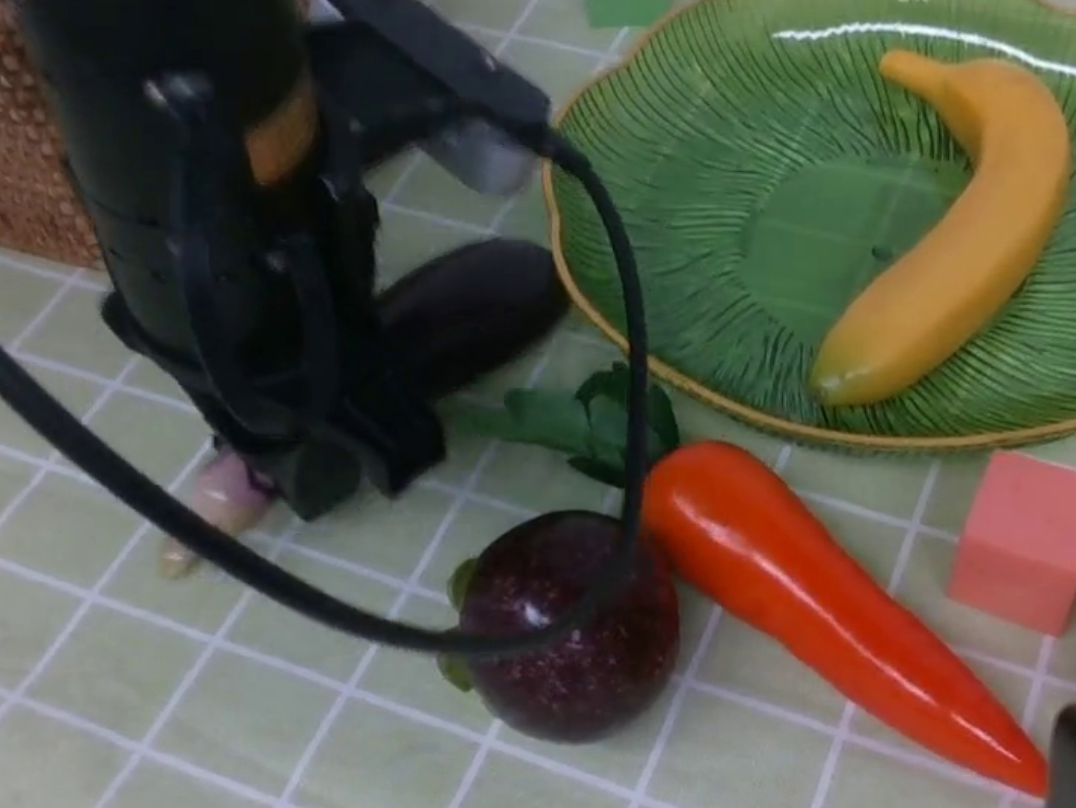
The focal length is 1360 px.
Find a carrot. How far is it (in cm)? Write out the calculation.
Location: (753, 552)
Edge pixels: (658, 461), (1014, 788)
Size in pixels = sqrt((1014 - 658)^2 + (788 - 461)^2) = 483 px
True size: about 13.5 cm
Distance from the camera = focal length * true size / size in pixels = 1360 * 13.5 / 483 = 38.0 cm
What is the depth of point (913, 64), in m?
0.539
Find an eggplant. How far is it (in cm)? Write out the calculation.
Location: (479, 302)
Edge pixels: (444, 254), (504, 364)
Size in pixels = sqrt((504 - 444)^2 + (364 - 254)^2) = 125 px
True size: about 4.4 cm
Distance from the camera = focal length * true size / size in pixels = 1360 * 4.4 / 125 = 47.9 cm
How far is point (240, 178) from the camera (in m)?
0.303
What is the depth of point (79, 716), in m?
0.413
